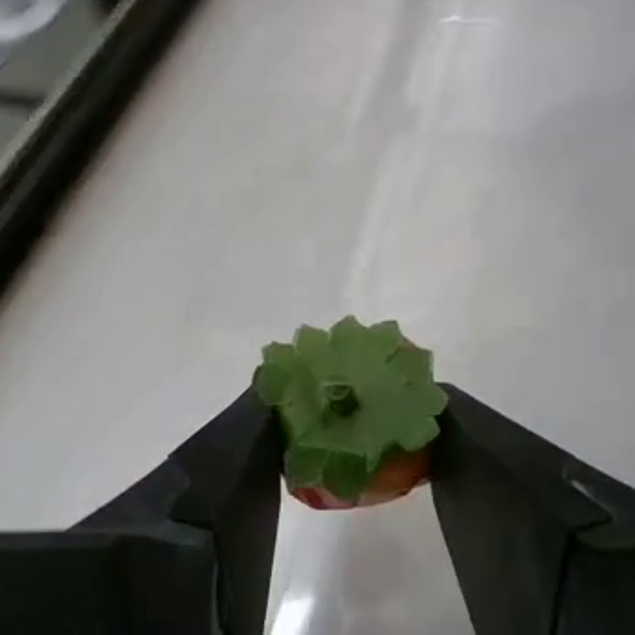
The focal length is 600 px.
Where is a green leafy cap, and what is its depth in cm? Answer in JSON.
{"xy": [356, 397], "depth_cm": 9.4}
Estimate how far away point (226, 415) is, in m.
0.09
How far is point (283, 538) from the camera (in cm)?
17.3
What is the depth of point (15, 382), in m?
0.21
